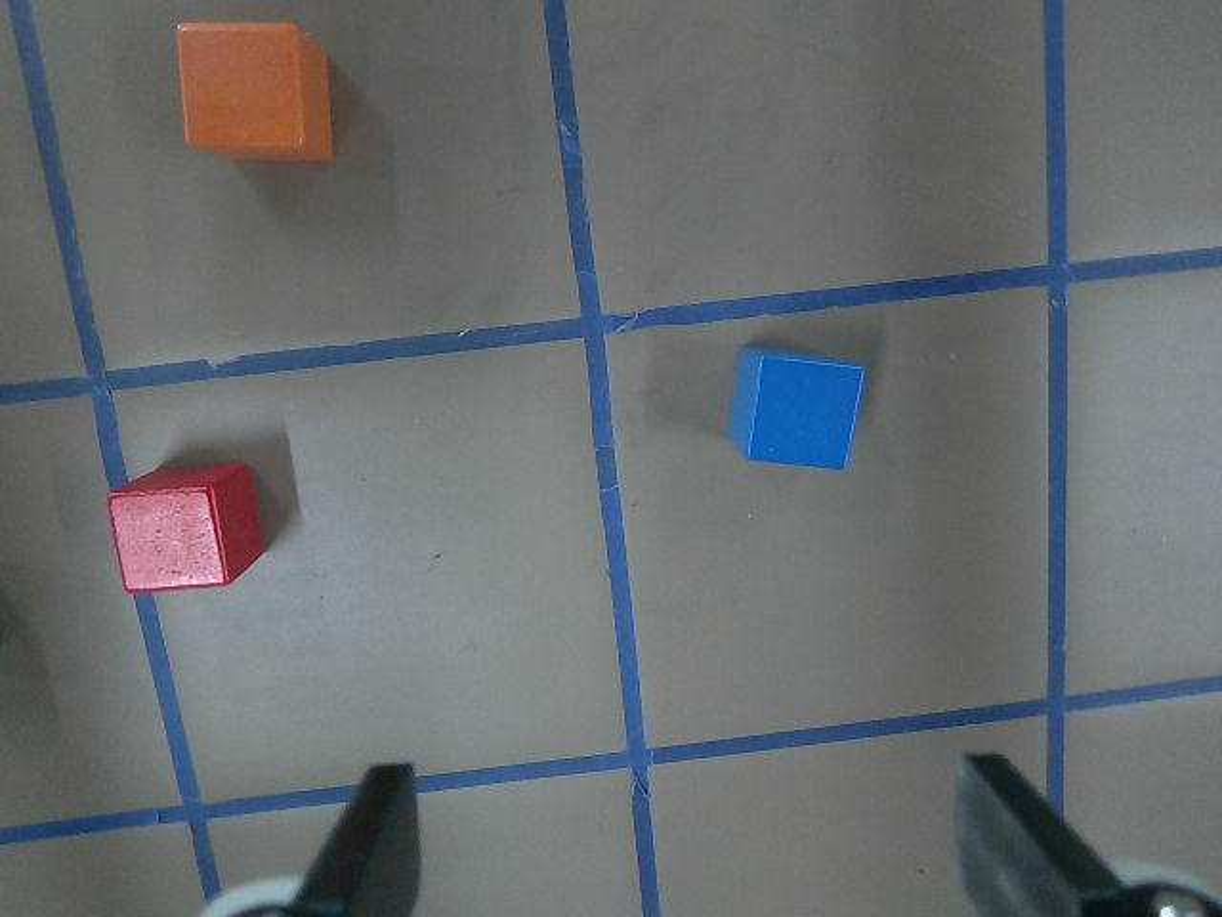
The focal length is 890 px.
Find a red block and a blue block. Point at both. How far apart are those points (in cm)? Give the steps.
Red block: pixel (184, 524), depth ≈ 40.4 cm
Blue block: pixel (795, 400), depth ≈ 40.7 cm
Offset across the image ≈ 28.4 cm
Depth offset = 40.7 - 40.4 = 0.3 cm
Straight-line distance = √(offset across the image² + depth offset²) = √(28.4² + 0.3²) = 28.4 cm
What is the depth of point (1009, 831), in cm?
12.4
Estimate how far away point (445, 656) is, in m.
0.476
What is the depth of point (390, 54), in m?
0.413
